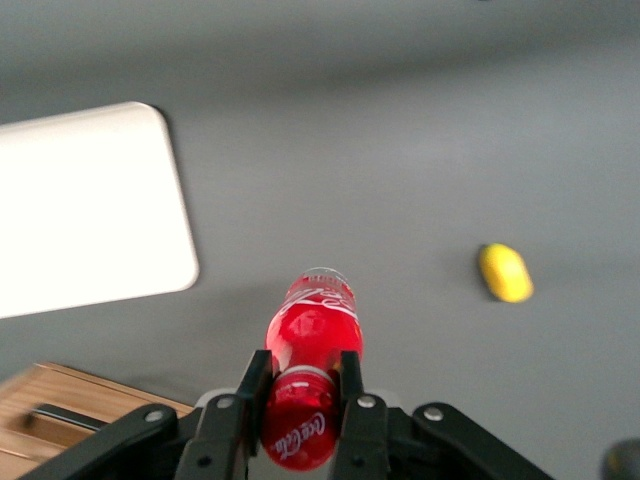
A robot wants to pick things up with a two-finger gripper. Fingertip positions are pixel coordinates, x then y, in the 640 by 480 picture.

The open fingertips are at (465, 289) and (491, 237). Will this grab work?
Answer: No

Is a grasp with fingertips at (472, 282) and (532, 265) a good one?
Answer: Yes

